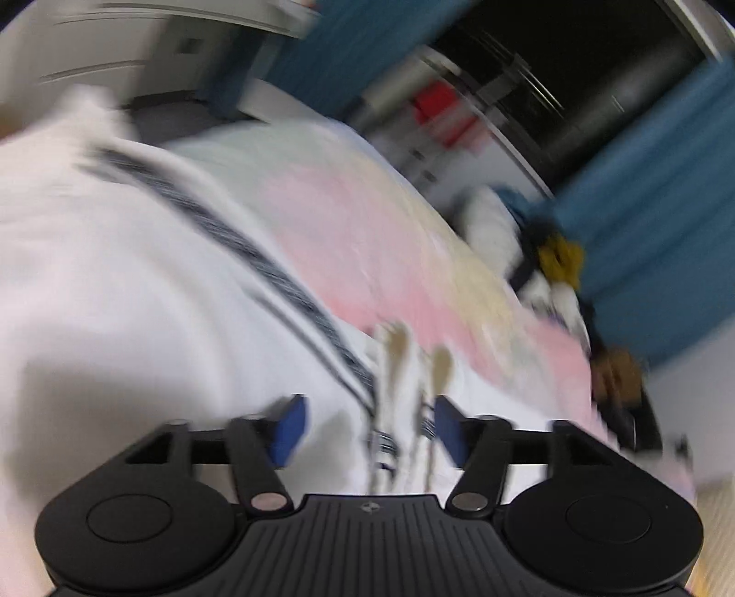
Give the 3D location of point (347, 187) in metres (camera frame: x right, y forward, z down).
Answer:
(-0.034, 0.465, -0.188)

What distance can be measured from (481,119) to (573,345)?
964mm

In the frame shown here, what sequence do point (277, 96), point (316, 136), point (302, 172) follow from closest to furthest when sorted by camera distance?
point (302, 172), point (316, 136), point (277, 96)

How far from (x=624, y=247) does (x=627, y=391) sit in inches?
31.55

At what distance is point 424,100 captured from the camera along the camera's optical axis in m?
1.236

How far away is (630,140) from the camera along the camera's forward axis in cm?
106.8

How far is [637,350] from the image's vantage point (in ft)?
5.512

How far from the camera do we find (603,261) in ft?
4.960

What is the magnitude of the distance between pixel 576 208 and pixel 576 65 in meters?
0.806

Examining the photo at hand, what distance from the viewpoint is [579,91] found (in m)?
1.237

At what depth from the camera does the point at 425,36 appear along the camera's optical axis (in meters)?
1.188

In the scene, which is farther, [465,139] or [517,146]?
[517,146]

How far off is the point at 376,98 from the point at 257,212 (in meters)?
1.168

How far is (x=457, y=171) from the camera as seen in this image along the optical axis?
5.129ft

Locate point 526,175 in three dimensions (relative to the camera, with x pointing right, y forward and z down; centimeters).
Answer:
(76.7, 147.0, -71.0)

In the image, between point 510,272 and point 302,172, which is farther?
point 510,272

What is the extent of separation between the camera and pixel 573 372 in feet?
2.301
